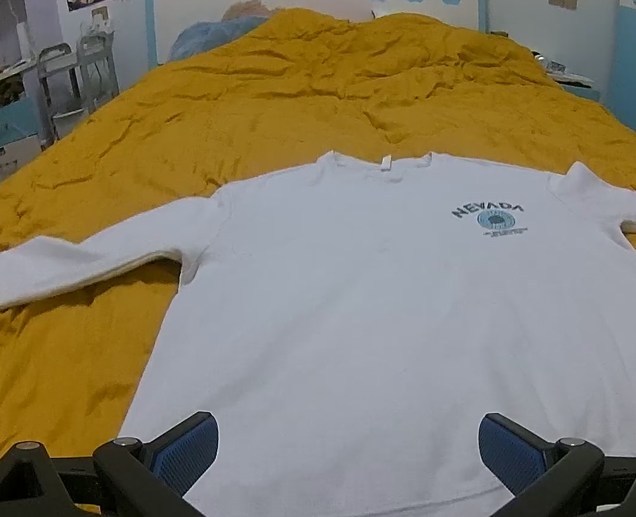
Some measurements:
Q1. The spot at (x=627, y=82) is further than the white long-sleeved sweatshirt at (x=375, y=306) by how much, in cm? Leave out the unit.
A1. 148.4

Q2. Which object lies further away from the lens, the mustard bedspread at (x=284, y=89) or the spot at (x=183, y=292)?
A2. mustard bedspread at (x=284, y=89)

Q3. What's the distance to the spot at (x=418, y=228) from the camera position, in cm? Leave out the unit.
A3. 52.9

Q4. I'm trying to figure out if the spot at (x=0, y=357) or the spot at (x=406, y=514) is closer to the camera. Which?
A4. spot at (x=406, y=514)

